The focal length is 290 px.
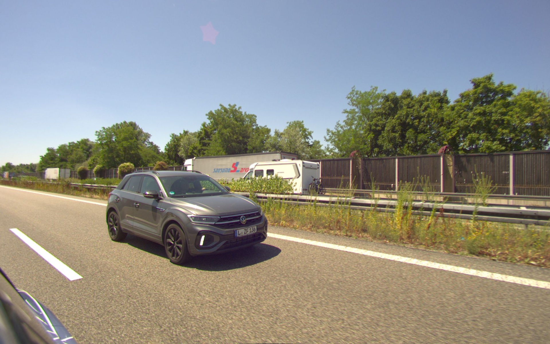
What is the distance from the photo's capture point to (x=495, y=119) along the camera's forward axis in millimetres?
23685

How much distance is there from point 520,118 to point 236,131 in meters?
32.2

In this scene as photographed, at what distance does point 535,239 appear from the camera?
4.89 meters

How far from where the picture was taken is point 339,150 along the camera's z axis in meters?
35.4

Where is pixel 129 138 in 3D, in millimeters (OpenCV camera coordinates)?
(-37788, -8605, 76513)

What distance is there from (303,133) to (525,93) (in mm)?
28855

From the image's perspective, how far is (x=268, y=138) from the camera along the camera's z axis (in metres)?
45.7

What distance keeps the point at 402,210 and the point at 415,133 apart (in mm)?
22777

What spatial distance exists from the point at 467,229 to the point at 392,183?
2282cm

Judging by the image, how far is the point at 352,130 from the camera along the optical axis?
98.5ft

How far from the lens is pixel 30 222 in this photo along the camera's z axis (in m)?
8.97

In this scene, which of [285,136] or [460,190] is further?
[285,136]

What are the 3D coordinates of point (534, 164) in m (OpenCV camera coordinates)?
(18.85, -0.44, 20.40)

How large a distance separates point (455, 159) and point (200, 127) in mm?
41144

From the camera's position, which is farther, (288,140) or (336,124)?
(288,140)

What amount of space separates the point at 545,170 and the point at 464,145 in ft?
26.8

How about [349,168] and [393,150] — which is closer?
[349,168]

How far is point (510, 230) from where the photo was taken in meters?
5.81

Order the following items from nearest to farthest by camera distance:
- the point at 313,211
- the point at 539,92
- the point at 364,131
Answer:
the point at 313,211 < the point at 539,92 < the point at 364,131

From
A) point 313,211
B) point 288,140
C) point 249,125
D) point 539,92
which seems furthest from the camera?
point 249,125

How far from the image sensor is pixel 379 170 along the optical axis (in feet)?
93.3

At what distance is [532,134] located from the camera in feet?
73.0

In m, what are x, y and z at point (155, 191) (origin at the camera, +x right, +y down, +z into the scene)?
(-3.17, 0.54, 7.90)
